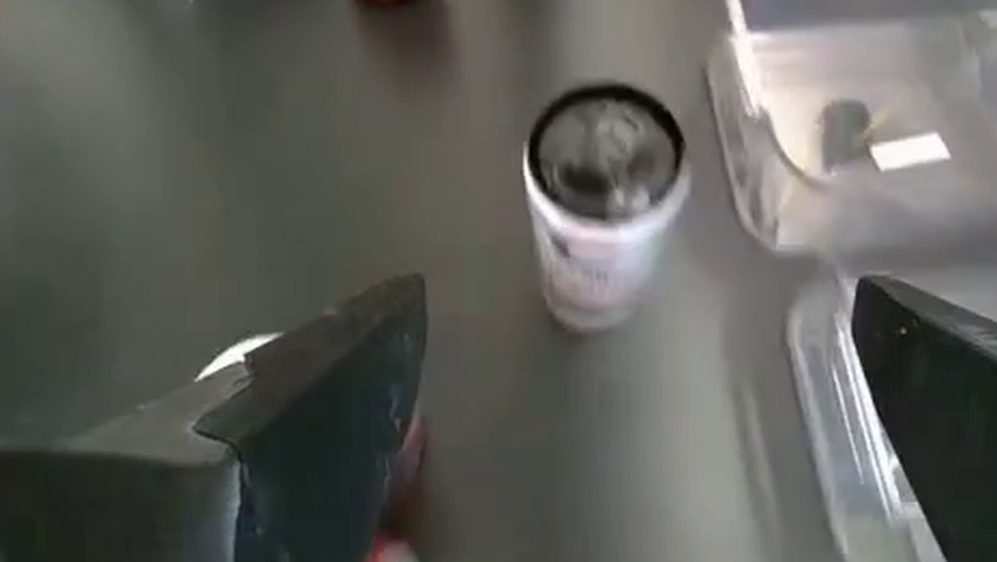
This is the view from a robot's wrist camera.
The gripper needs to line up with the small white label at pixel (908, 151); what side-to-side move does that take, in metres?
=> Maybe 0.189 metres right.
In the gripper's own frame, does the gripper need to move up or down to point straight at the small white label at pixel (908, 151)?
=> Move down.
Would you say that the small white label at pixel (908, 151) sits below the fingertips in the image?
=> No.
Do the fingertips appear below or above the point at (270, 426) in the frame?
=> In the frame, the fingertips are above the point at (270, 426).
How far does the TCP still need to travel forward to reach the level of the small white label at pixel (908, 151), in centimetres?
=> 30.3 centimetres forward.
